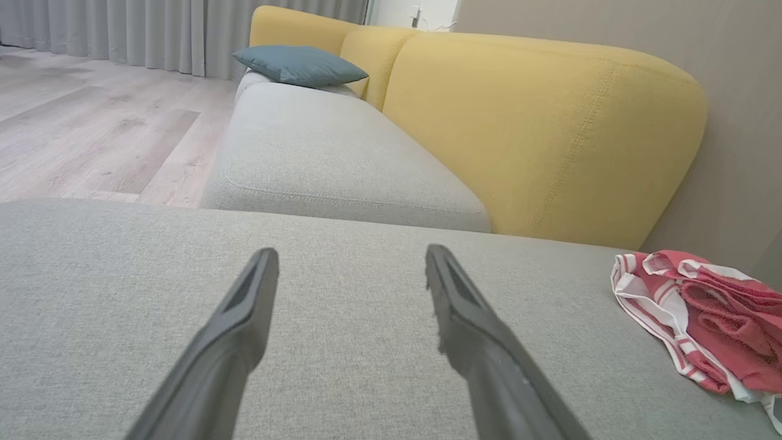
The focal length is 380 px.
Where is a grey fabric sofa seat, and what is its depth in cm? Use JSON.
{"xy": [34, 315], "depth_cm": 25.9}
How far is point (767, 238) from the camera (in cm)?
60.5
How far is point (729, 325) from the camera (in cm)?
32.9
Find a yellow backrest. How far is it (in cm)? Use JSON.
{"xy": [559, 122], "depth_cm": 67.4}
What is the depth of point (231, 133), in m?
0.879
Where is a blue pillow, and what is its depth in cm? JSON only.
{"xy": [303, 66], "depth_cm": 164.7}
